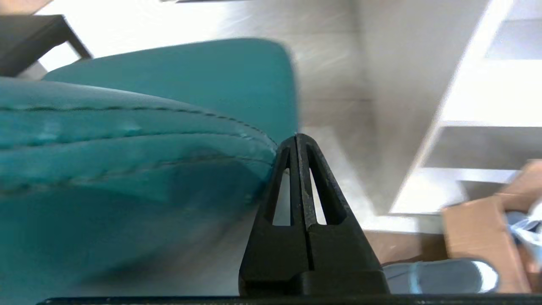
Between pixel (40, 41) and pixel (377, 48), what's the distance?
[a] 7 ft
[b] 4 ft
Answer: [b]
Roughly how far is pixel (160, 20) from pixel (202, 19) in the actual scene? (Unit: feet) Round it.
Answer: 1 ft
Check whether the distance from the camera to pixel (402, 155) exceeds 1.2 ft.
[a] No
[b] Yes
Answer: [b]
